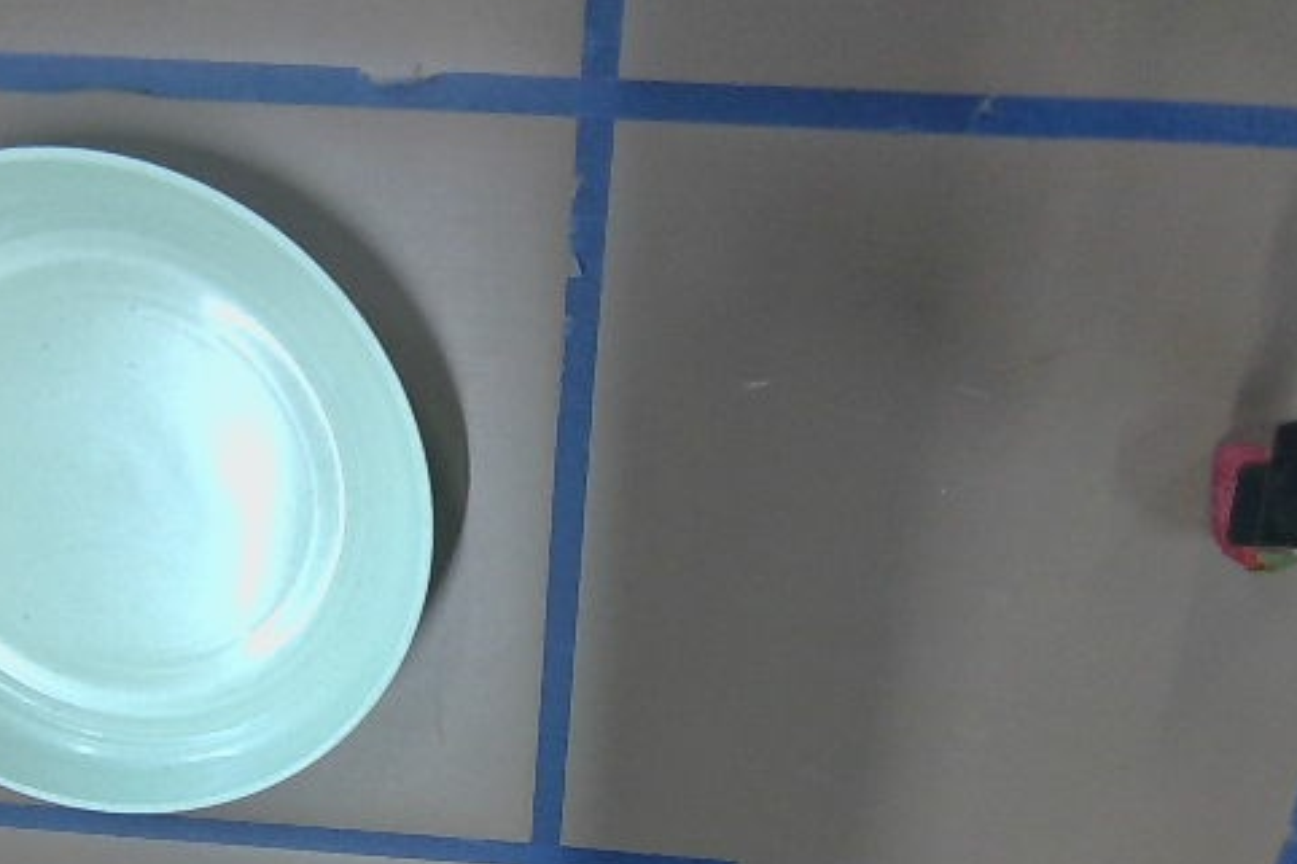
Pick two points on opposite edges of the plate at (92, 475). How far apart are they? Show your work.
True size ≈ 19.8 cm
Opposite edges: (92, 152), (92, 808)
Apparent size = 808 - 152 = 656 px
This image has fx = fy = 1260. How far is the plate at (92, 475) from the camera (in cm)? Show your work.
Depth = focal length * true size / apparent size = 1260 * 19.8 / 656 = 38.0 cm
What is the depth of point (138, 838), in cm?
43.5
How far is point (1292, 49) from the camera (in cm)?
31.4
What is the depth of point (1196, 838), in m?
0.40
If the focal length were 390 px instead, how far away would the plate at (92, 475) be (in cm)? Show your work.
Depth = focal length * true size / apparent size = 390 * 19.8 / 656 = 11.8 cm
